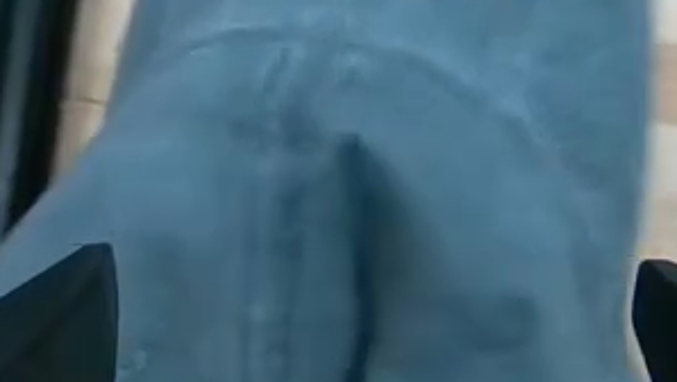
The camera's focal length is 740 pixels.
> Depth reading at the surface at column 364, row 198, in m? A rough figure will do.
Its depth is about 0.14m.
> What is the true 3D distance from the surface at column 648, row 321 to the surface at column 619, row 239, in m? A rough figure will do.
Somewhere around 0.08m.
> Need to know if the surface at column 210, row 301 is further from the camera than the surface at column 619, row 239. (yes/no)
no
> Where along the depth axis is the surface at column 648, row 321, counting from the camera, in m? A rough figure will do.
It's about 0.10m away.
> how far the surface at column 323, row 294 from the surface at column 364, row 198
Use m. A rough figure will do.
Best guess: 0.02m.
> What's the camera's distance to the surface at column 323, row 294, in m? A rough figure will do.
Around 0.14m.
